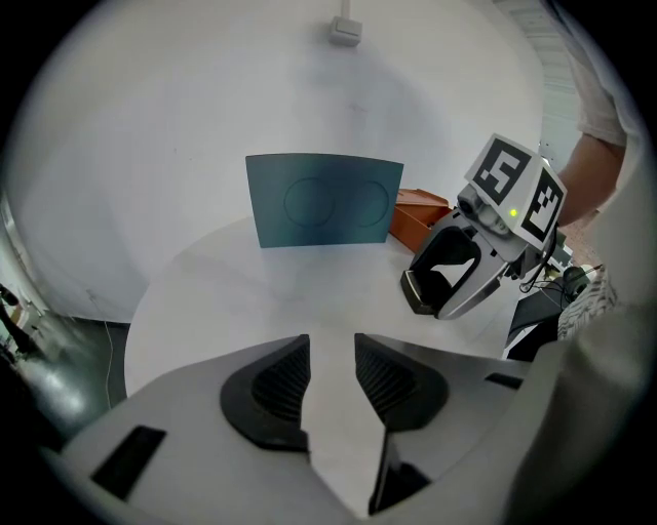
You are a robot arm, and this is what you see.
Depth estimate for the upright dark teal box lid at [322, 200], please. 23.0 cm
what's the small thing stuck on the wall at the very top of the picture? a small white box, like a switch or socket
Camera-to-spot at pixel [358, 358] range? 10.6 cm
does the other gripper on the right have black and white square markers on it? yes, it has black and white markers on the white block on top of it.
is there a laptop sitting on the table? no, there isn't
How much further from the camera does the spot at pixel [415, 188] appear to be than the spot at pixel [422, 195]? 13.3 cm
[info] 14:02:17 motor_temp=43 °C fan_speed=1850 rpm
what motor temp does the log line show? the log line shows a motor temp of 43 °c.
